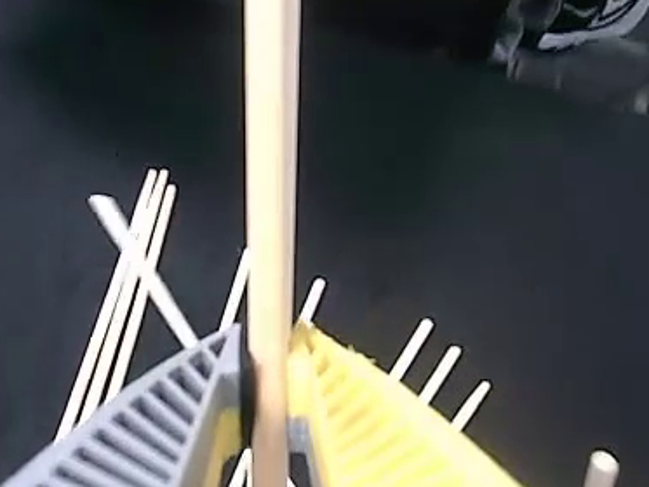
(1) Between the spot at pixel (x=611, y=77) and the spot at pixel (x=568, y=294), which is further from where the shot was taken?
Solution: the spot at pixel (x=611, y=77)
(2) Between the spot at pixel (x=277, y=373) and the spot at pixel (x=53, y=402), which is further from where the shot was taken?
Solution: the spot at pixel (x=53, y=402)
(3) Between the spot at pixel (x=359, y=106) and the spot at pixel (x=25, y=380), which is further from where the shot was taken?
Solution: the spot at pixel (x=359, y=106)
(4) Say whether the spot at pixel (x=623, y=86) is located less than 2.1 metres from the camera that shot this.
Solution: yes
